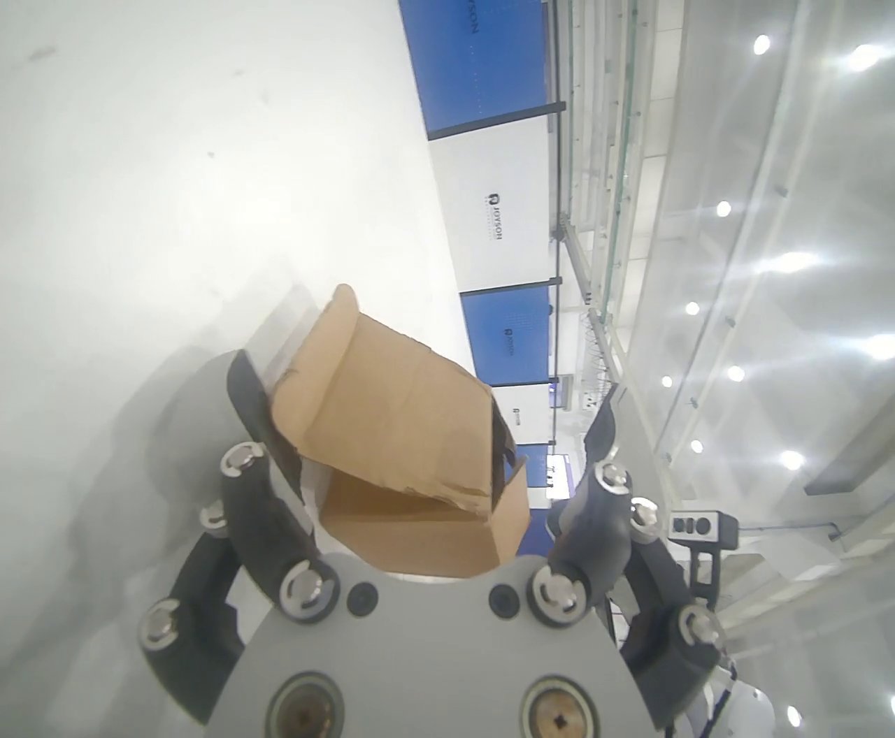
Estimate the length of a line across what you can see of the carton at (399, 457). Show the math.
Physical size ~ 10.2 cm
Endpoints: (341, 541), (463, 368)
Apparent size = sqrt((463 - 341)**2 + (541 - 368)**2) = 212 px
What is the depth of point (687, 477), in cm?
574.9
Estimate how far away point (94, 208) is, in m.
0.075
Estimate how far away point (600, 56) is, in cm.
397.1
